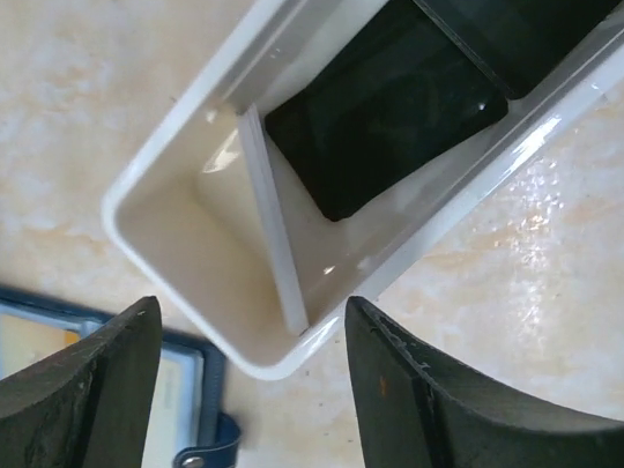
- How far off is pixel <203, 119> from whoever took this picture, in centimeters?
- 18.8 centimeters
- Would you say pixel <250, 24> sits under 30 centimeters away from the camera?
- Yes
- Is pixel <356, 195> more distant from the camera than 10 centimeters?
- Yes
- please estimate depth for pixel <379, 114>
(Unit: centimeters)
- 21.7 centimeters
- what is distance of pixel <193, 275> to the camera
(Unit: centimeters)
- 20.4 centimeters
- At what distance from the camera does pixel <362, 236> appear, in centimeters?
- 23.5 centimeters
